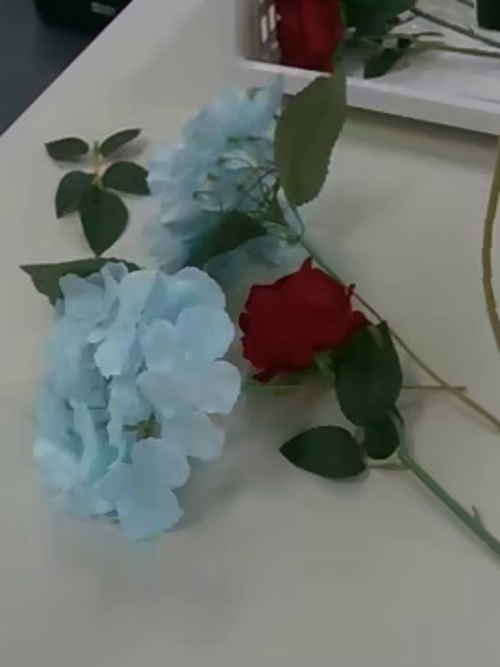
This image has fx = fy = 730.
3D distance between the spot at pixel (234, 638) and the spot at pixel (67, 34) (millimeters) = 2377
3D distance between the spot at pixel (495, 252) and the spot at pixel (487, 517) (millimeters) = 247
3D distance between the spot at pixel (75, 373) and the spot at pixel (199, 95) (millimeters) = 423
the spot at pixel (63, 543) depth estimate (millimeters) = 430
